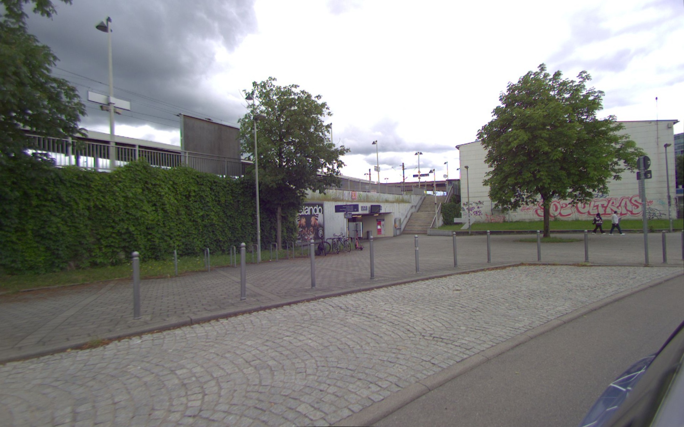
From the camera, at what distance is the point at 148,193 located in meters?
14.0

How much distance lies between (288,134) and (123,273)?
10.1 metres

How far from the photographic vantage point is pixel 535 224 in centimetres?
3099

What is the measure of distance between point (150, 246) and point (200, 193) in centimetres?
317

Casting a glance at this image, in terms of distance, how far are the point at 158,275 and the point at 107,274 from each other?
1.69 m

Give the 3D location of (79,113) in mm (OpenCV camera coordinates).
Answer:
(-6496, -2331, 8903)

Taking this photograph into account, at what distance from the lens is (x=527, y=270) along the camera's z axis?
8.61m

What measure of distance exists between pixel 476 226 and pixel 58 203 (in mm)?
32816

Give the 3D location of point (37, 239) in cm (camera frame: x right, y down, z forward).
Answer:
(-922, 89, 1086)

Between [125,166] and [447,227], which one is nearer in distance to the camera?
[125,166]

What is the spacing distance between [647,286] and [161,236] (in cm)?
1512

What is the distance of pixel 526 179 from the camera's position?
22.3 m

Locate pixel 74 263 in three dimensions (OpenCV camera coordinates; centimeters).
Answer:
(-885, 176, 1189)

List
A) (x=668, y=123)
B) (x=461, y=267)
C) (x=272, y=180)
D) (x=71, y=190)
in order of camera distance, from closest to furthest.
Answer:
1. (x=461, y=267)
2. (x=71, y=190)
3. (x=272, y=180)
4. (x=668, y=123)

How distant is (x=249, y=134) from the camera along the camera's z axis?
17.4m

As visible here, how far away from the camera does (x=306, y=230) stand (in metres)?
24.0

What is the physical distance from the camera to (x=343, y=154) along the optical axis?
59.2 feet

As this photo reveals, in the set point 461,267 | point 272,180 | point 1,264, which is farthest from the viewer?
point 272,180

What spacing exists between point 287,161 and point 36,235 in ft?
35.5

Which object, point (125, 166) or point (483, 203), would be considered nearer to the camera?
point (125, 166)

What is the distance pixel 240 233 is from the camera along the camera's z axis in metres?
18.2

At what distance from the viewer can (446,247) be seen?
19.6 metres
